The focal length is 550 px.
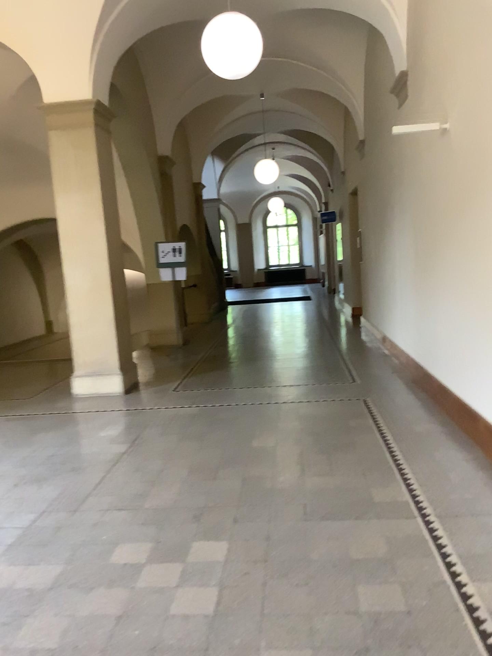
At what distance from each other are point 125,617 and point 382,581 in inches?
44.8

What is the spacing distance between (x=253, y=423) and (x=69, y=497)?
6.10ft

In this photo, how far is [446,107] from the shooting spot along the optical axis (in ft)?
13.2

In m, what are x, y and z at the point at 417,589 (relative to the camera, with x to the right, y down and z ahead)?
(0.76, 1.18, 2.40)

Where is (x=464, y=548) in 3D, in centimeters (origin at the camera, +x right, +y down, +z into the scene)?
(109, 113, 270)

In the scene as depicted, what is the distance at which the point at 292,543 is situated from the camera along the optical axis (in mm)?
2848

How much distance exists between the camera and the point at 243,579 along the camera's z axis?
2.55 meters

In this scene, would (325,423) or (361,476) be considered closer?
(361,476)

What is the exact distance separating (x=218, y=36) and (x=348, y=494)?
3.47 metres

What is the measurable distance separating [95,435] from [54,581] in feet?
7.15

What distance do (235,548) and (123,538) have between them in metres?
0.64

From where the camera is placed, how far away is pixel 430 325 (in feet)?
15.7

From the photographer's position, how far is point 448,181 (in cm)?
416

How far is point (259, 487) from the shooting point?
3.56 metres

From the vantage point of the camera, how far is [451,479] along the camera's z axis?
350cm

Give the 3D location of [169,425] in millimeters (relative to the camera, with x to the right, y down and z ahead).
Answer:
(-686, 947, 4938)

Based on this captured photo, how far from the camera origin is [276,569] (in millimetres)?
2615

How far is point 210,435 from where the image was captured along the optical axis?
4621mm

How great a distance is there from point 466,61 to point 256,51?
5.20ft
